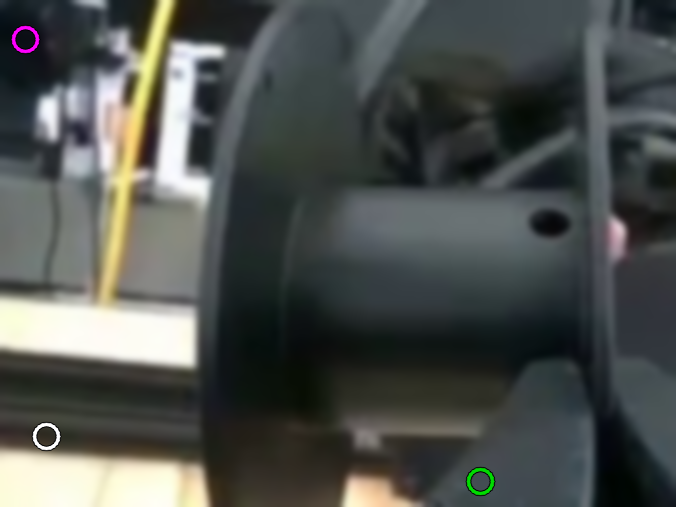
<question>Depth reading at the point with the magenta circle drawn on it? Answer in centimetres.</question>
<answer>The point with the magenta circle drawn on it sits 350.1 cm from the camera.</answer>
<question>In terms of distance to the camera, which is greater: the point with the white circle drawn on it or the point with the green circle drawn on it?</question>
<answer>Out of the point with the white circle drawn on it and the point with the green circle drawn on it, the one further from the camera is the point with the white circle drawn on it.</answer>
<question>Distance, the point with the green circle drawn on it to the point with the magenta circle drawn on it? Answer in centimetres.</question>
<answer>distance from the point with the green circle drawn on it to the point with the magenta circle drawn on it is roughly 361.3 cm</answer>
